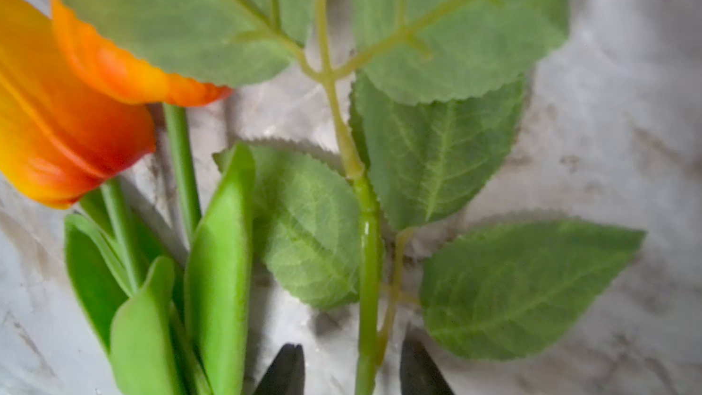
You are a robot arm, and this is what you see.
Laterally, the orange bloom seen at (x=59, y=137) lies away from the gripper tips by 6.6 centimeters to the left.
